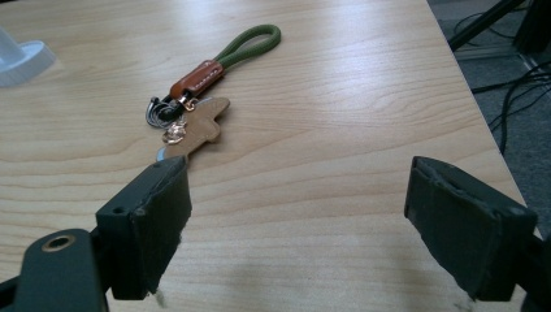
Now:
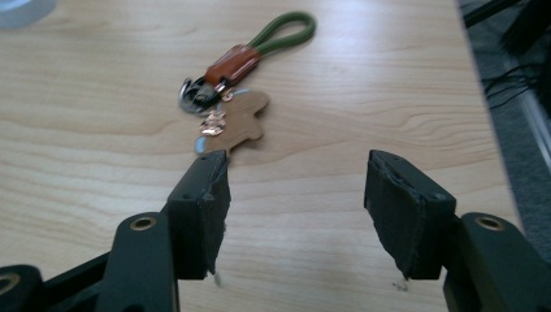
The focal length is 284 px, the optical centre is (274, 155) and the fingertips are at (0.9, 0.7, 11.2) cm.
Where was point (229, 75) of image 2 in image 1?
[191, 87]
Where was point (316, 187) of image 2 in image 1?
[279, 180]
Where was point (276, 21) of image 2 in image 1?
[241, 35]
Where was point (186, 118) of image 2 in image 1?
[153, 133]
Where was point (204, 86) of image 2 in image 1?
[171, 102]
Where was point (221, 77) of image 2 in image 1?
[183, 91]
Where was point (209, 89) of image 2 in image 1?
[174, 103]
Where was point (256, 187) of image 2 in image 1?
[215, 188]
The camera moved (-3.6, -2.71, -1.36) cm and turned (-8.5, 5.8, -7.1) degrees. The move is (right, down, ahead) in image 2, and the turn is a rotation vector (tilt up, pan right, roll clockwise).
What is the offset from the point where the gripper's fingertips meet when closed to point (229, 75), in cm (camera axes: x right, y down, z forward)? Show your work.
Same point in image 1: (191, 87)
Lens distortion: small
Corrected for the turn = (191, 87) rotated by (8.5, -5.8, 7.1) degrees = (166, 24)
Shift in x = 166 - 229 = -63 px
Pixels from centre = 166 - 274 = -108 px
Depth = (focal length * move right - pixels from centre * move ahead) / shift = (284 * (-3.6) - (-108) * (-1.36)) / (-63) = (-1022.4 - 146.88) / (-63) = -1169.28 / (-63) = 18.6 cm
Right of the camera = (x - centre x) * depth / focal length = (229 - 274) * 18.6 / 284 = -2.9 cm
Down from the camera = (y - centre y) * depth / focal length = (75 - 155) * 18.6 / 284 = -5.2 cm
From the fingertips = (right, down, depth) - fingertips = (-2.9, -5.2, 18.6) - (0.9, 0.7, 11.2) = (-3.8, -5.9, 7.4) cm
Would closing now pinch that exact spot? no
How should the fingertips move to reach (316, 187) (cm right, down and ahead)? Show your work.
Same point in image 1: (279, 180)
Lens distortion: small
Corrected for the turn = (279, 180) rotated by (8.5, -5.8, 7.1) degrees = (250, 137)
Shift in x = 250 - 316 = -66 px
Pixels from centre = 250 - 274 = -24 px
Depth = (focal length * move right - pixels from centre * move ahead) / shift = (284 * (-3.6) - (-24) * (-1.36)) / (-66) = (-1022.4 - 32.64) / (-66) = -1055.04 / (-66) = 16.0 cm
Right of the camera = (x - centre x) * depth / focal length = (316 - 274) * 16.0 / 284 = 2.4 cm
Down from the camera = (y - centre y) * depth / focal length = (187 - 155) * 16.0 / 284 = 1.8 cm
From the fingertips = (right, down, depth) - fingertips = (2.4, 1.8, 16.0) - (0.9, 0.7, 11.2) = (1.5, 1.1, 4.8) cm
Would closing now pinch that exact spot? no
